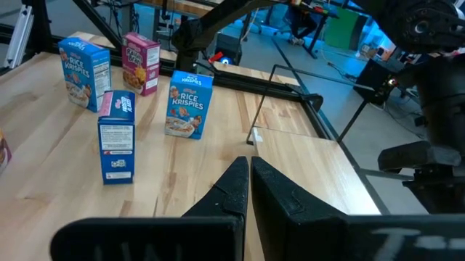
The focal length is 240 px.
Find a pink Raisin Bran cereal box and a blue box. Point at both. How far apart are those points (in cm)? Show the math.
Pink Raisin Bran cereal box: at (141, 49), depth ≈ 49.2 cm
Blue box: at (191, 86), depth ≈ 40.6 cm
Offset across the image ≈ 15.2 cm
Depth offset = 49.2 − 40.6 = 8.6 cm
Straight-line distance = √(offset across the image² + depth offset²) = √(15.2² + 8.6²) = 17.5 cm
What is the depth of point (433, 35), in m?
0.24
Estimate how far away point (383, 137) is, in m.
2.58
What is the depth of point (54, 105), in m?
0.45
